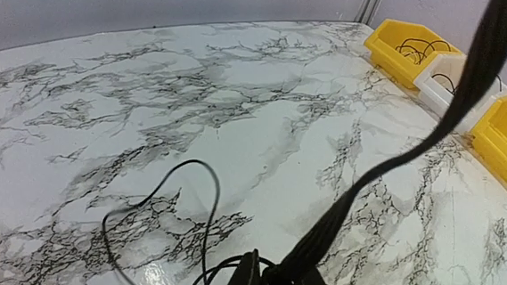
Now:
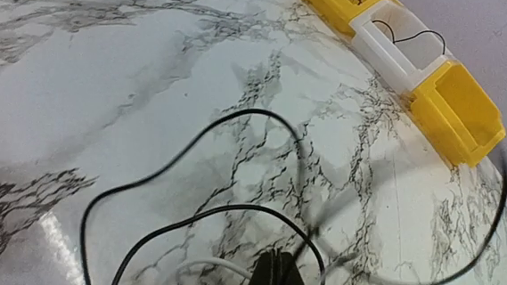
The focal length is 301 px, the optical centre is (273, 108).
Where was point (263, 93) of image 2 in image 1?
[349, 154]
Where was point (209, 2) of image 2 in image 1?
[302, 88]
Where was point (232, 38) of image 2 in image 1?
[323, 116]
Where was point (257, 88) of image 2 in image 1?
[345, 152]
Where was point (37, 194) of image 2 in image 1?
[220, 227]
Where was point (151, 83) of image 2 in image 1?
[275, 157]
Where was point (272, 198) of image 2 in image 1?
[358, 223]
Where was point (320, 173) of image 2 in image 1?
[391, 205]
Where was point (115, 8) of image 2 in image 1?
[239, 106]
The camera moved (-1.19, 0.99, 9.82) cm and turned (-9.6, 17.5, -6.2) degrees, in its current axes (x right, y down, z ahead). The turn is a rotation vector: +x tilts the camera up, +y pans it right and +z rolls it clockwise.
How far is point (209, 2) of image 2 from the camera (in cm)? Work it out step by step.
Match in image 1: (302, 88)
Lens distortion: too large to triangulate
Depth ≈ 26.6 cm
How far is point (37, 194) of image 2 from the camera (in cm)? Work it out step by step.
Match in image 1: (220, 227)
Lens distortion: too large to triangulate
Depth ≈ 9.0 cm
